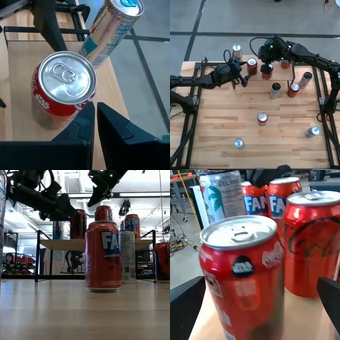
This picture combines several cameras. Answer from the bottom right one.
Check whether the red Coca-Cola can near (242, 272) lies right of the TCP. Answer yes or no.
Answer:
no
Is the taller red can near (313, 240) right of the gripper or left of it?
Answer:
Hmm, right.
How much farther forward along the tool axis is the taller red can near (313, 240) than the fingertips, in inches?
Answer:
Approx. 2.0 in.
